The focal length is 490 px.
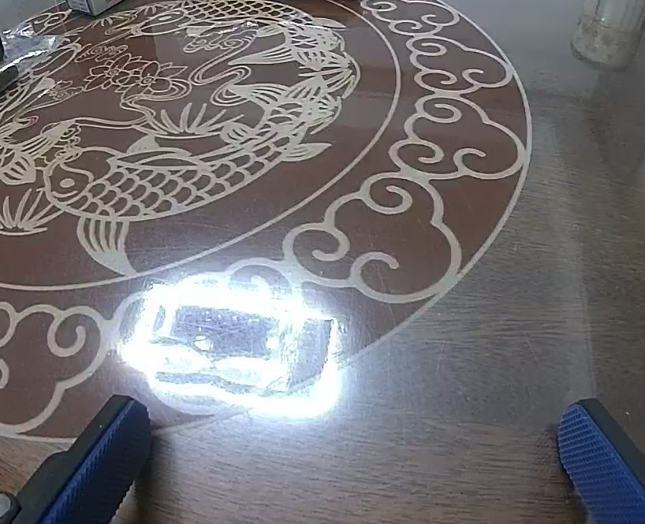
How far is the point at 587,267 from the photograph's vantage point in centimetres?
14.0

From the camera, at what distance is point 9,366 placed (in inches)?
5.06

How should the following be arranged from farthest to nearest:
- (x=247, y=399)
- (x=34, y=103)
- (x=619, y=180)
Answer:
1. (x=34, y=103)
2. (x=619, y=180)
3. (x=247, y=399)

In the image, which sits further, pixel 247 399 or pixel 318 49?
pixel 318 49

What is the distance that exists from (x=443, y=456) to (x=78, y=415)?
3.89 inches

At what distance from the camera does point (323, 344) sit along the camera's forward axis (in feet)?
0.428

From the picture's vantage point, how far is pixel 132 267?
5.84 inches

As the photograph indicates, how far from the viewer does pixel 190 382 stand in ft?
0.410

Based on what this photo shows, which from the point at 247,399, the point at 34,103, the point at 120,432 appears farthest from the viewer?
the point at 34,103

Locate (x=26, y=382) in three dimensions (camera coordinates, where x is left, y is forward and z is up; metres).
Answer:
(0.091, 0.125, -0.036)

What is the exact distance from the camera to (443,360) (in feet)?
0.412

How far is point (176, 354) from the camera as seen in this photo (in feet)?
0.427

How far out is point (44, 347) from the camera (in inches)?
5.20

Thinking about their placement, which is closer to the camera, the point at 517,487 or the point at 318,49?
the point at 517,487

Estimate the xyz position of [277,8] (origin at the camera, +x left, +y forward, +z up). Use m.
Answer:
(0.027, 0.253, 0.146)

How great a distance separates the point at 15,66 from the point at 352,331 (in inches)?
9.85

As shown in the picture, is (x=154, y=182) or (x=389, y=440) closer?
(x=389, y=440)

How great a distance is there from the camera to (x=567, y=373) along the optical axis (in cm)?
12.0

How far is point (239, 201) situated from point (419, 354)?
7.9 centimetres

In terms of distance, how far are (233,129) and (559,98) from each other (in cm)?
14.5

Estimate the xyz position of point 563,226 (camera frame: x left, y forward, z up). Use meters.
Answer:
(-0.082, 0.151, 0.012)

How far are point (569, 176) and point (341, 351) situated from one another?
0.110m

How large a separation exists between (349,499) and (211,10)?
0.266 meters
